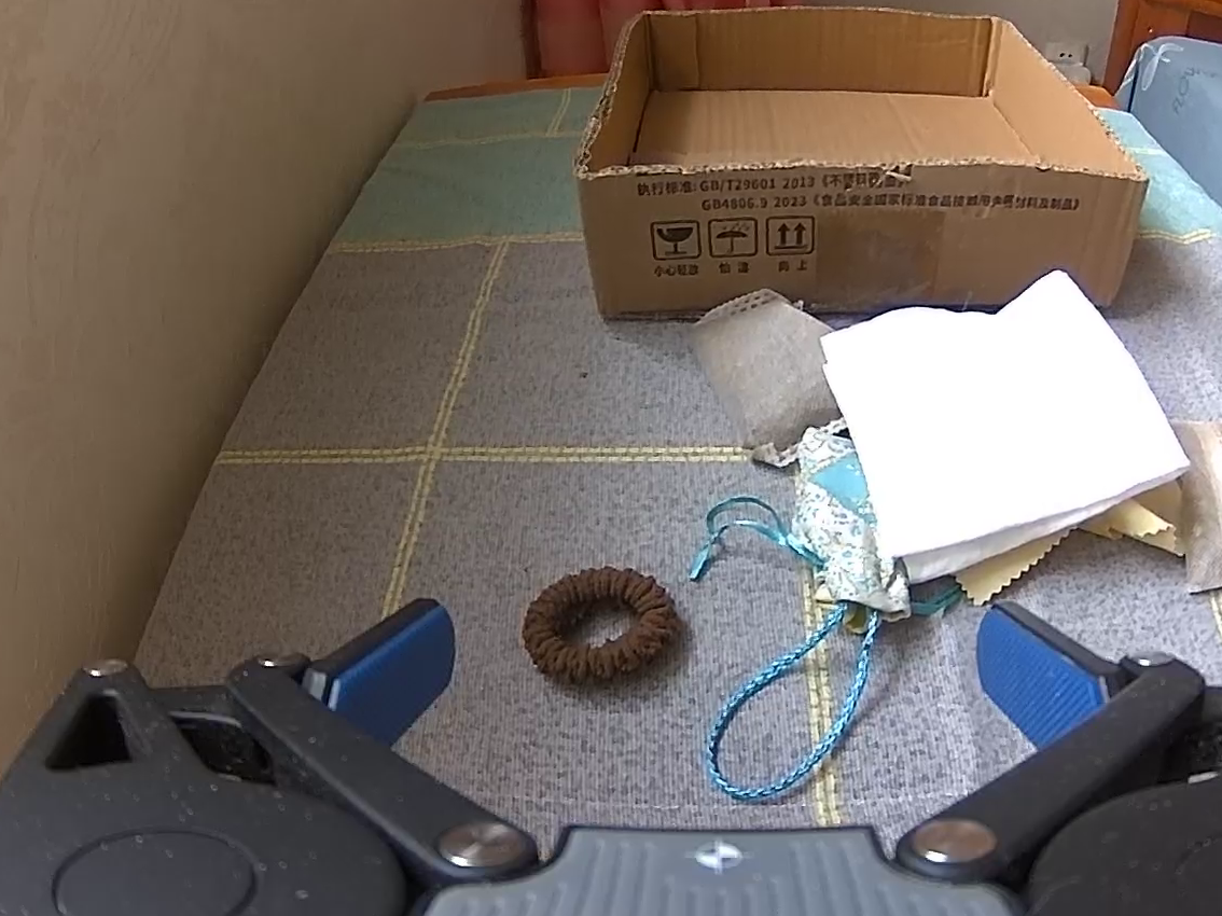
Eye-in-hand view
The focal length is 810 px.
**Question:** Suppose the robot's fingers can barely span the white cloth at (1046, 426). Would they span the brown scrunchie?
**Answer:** yes

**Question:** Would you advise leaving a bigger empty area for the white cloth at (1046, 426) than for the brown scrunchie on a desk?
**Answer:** yes

